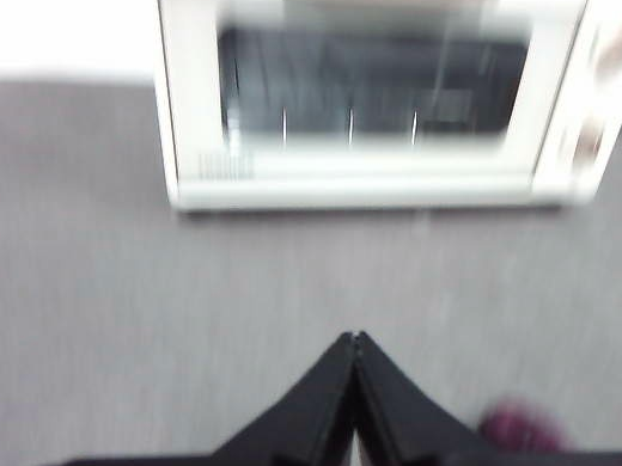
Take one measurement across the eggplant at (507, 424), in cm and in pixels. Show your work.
Real size ≈ 4.9 cm
Edge pixels: (478, 423), (559, 426)
Size in pixels = √((559 - 478)² + (426 - 423)²) = 81 px
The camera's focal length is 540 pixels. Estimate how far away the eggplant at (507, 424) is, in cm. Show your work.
Distance from the camera = focal length · real size / size in pixels = 540 · 4.9 / 81 = 32.7 cm
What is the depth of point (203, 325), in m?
0.361
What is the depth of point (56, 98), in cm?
67.1
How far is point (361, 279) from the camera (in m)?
0.420
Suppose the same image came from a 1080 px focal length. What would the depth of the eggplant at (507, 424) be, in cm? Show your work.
Distance from the camera = focal length · real size / size in pixels = 1080 · 4.9 / 81 = 65.3 cm
